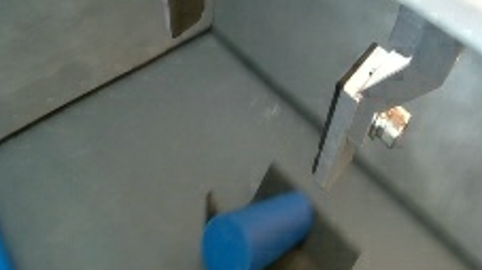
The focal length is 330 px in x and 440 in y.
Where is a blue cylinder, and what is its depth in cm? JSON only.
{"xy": [241, 243], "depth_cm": 23.0}
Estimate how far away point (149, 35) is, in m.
0.519
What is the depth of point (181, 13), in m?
0.141
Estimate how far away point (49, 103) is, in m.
0.441
